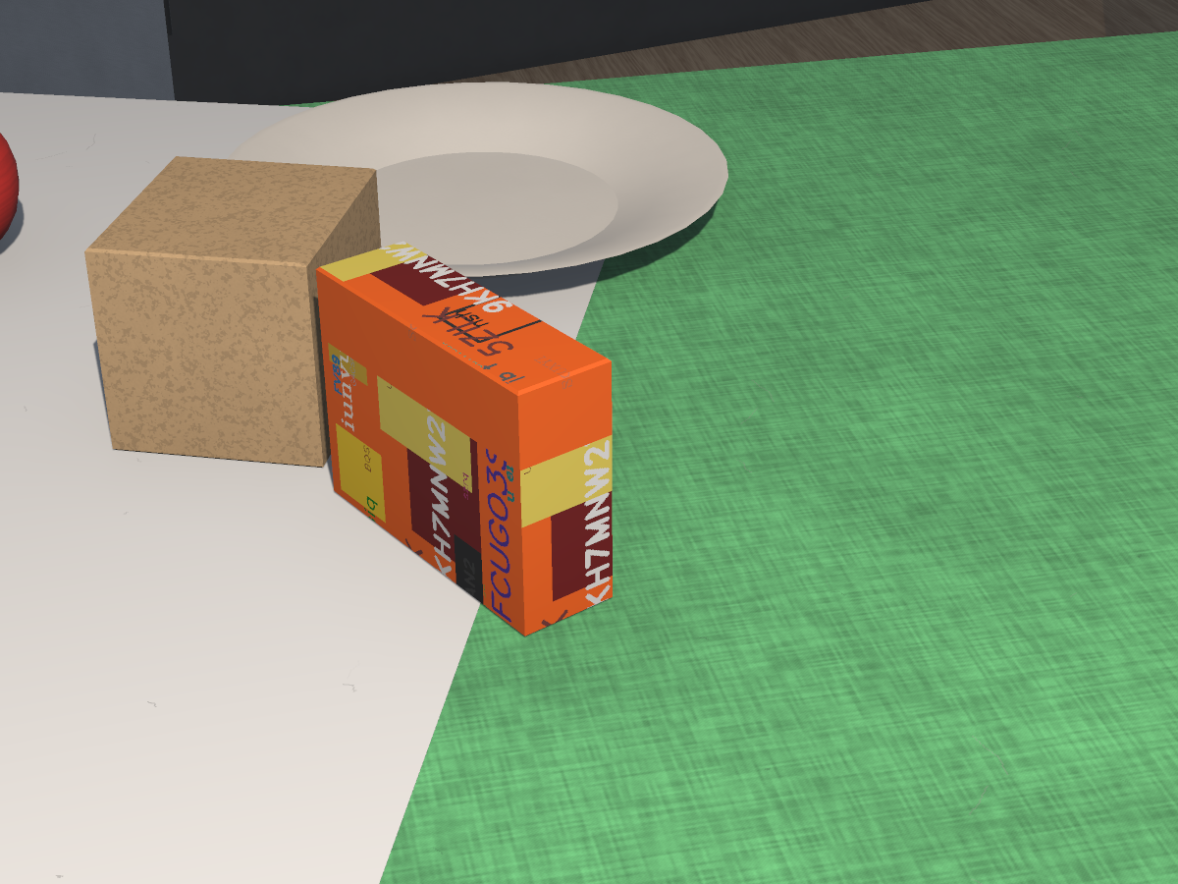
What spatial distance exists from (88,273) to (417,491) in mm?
119

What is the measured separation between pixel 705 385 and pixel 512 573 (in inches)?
5.73

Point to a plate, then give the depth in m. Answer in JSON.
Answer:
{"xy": [510, 170], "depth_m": 0.783}

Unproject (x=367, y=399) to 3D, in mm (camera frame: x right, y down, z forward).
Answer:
(-60, -11, 548)

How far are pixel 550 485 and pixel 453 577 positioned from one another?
0.052 meters

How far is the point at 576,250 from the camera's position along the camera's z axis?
0.703 m

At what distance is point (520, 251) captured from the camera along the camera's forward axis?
28.24 inches

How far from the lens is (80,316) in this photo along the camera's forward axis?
26.94 inches

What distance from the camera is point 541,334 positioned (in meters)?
0.511

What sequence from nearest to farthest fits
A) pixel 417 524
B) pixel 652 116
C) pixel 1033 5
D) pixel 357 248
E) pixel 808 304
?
1. pixel 417 524
2. pixel 357 248
3. pixel 808 304
4. pixel 652 116
5. pixel 1033 5

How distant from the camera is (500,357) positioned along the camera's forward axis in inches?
19.71

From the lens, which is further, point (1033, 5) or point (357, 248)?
point (1033, 5)

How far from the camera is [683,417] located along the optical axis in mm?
620

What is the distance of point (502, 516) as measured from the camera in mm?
509

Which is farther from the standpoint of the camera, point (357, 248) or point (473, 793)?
point (357, 248)

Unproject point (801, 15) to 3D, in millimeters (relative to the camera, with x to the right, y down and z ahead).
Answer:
(371, -744, 3553)

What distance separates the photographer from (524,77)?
3.326 meters

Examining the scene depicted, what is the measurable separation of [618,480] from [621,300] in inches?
4.73
